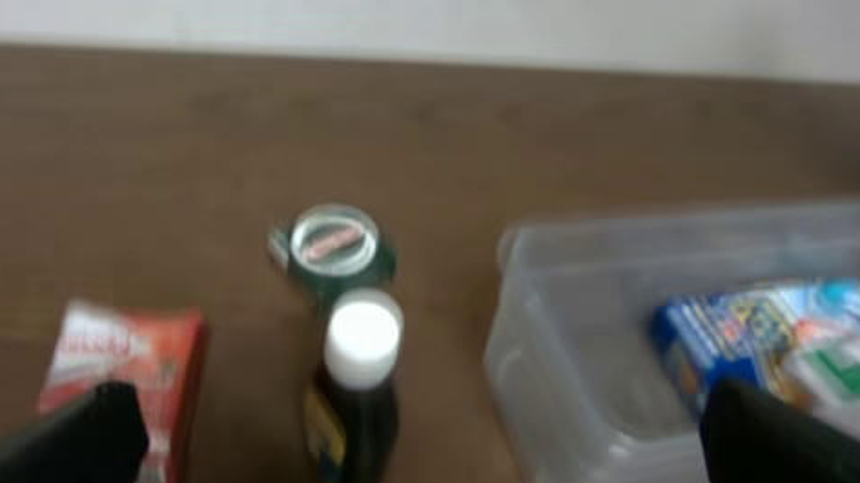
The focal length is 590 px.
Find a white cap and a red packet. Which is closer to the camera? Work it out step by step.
White cap: at (361, 343), depth ~ 23.8 cm
Red packet: at (143, 350), depth ~ 30.4 cm
Compare the depths: 23.8 < 30.4
Closer: white cap
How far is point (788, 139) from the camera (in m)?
0.660
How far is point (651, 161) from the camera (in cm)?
58.0
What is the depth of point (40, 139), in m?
0.476
